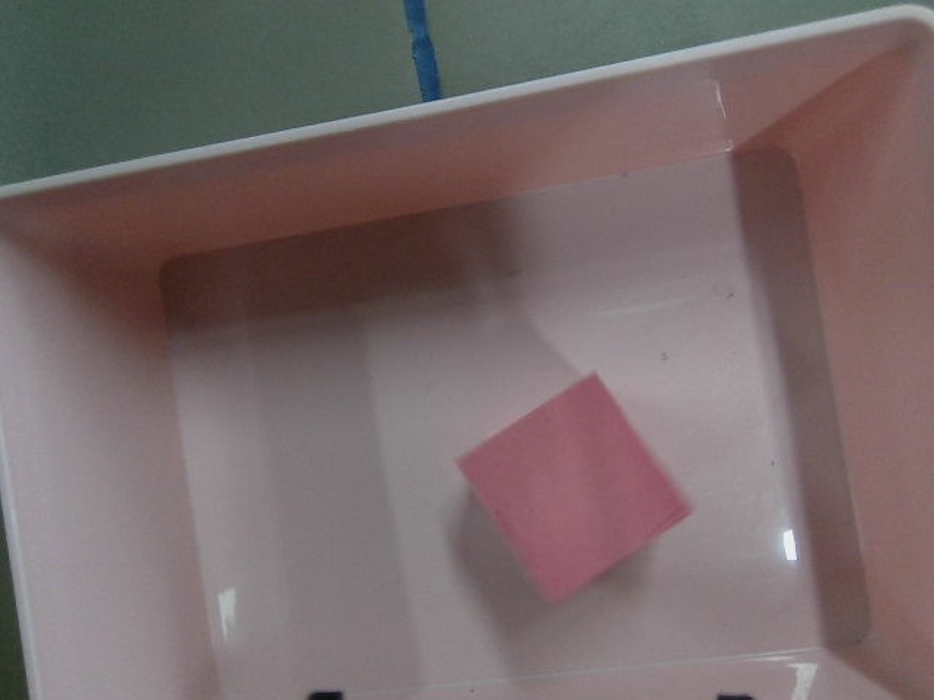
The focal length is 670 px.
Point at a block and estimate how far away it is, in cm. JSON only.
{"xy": [578, 496], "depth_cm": 24.8}
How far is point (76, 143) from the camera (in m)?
0.337
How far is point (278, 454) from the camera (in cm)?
32.3
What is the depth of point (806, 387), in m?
0.296
